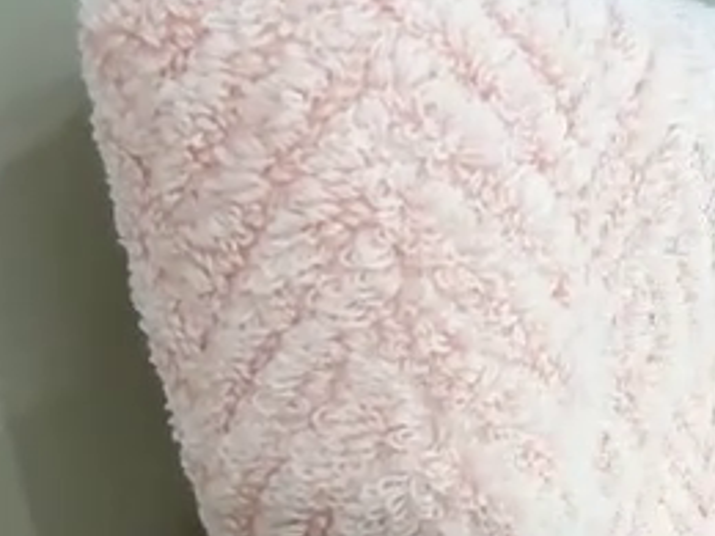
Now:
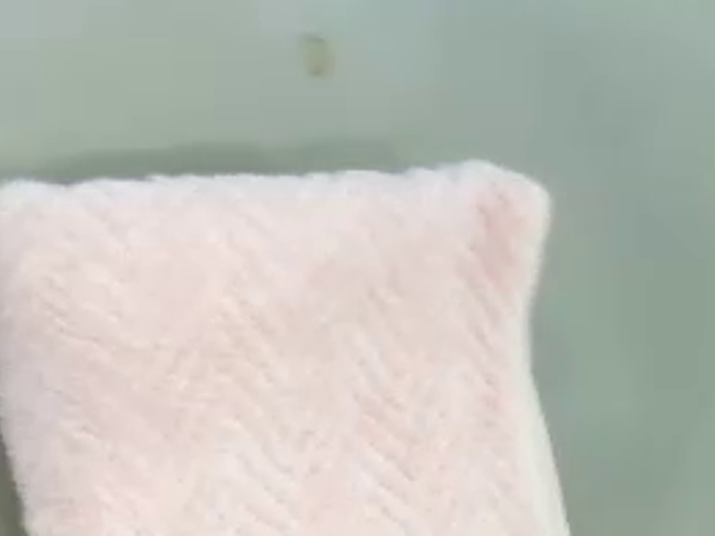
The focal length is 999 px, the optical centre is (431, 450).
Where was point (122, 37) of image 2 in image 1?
out of view
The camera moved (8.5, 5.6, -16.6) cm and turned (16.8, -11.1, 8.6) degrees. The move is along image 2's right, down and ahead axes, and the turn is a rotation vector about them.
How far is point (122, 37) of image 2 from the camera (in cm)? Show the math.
Match in image 1: out of view, so can't triangulate
Depth ≈ 33.4 cm
